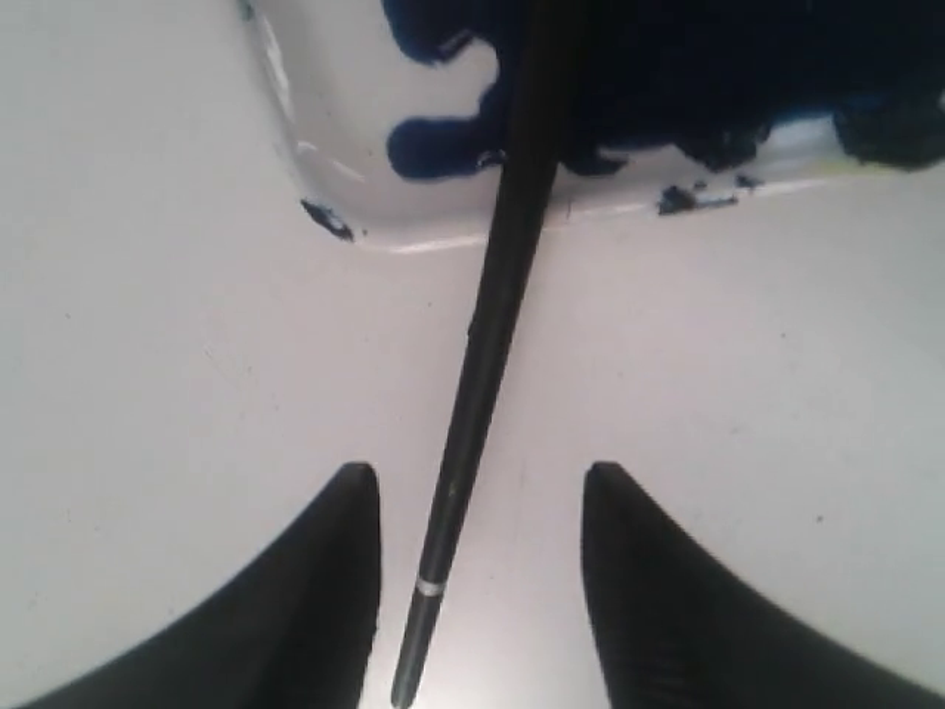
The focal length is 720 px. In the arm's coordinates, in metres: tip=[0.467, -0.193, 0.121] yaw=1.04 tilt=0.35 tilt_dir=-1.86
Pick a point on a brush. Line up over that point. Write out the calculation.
Brush: pixel (480, 384)
Where the gripper would land: (587, 305)
Error right in the image ≈ -0.028 m
Error up in the image ≈ -0.027 m
Image right, in the arm's axes = (cos(yaw), sin(yaw)) = (cos(1.04), sin(1.04)) = (0.506, 0.862)
Image up, in the arm's axes = (-sin(yaw), cos(yaw)) = (-0.862, 0.506)
Move = error right * image right + error up * image up = -0.028 * (0.506, 0.862) + (-0.027) * (-0.862, 0.506) = (0.009, -0.038) m
Goal = tip + move = (0.467, -0.193) + (0.009, -0.038) = (0.476, -0.231) m
Length of the move = sqrt(0.009^2 + (-0.038)^2) = 0.039 m
Lined up to begin with (within 0.02 m)? 0.039 >= 0.02, so no
